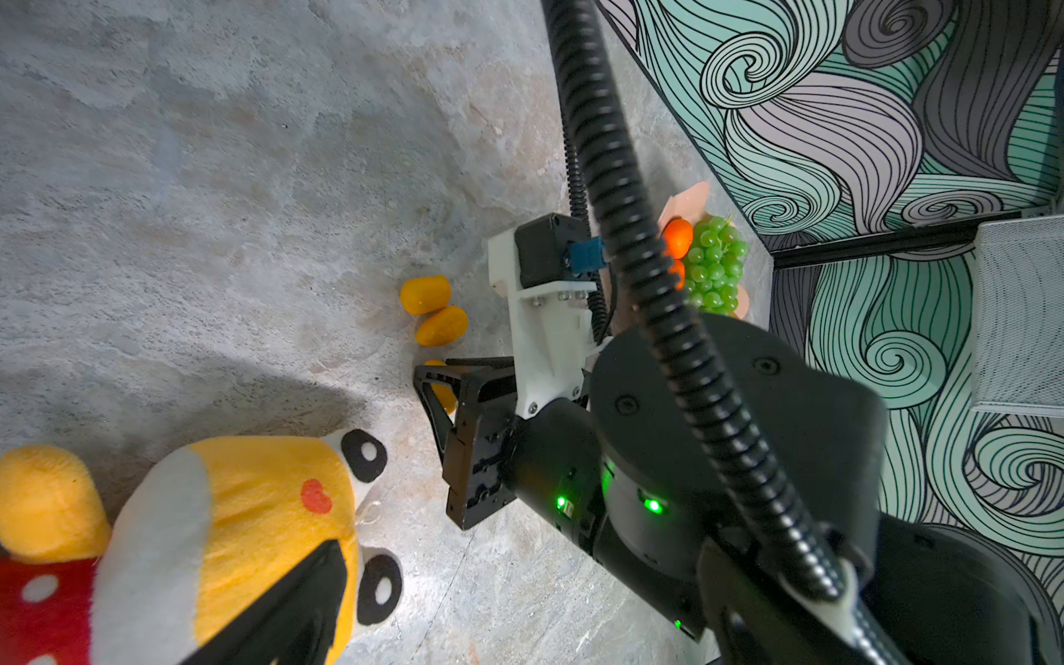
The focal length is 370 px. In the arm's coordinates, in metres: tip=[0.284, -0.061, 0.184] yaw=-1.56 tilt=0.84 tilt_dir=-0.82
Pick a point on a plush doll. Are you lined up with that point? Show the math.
Plush doll: pixel (119, 597)
Going straight down, the gripper lands at: (355, 458)
Offset right in the image: about -0.081 m
Offset up in the image: about -0.028 m
Image right, in the arm's axes = (cos(yaw), sin(yaw)) = (cos(-1.56), sin(-1.56)) = (0.011, -1.000)
Image up, in the arm's axes = (-sin(yaw), cos(yaw)) = (1.000, 0.011)
Move = offset right * image right + offset up * image up = -0.081 * (0.011, -1.000) + (-0.028) * (1.000, 0.011) = (-0.029, 0.081) m
Goal = tip + move = (0.284, -0.061) + (-0.029, 0.081) = (0.255, 0.020) m
Distance to move = sqrt((-0.029)^2 + 0.081^2) = 0.086 m
Lined up (within 0.02 m)? 0.086 >= 0.02, so no
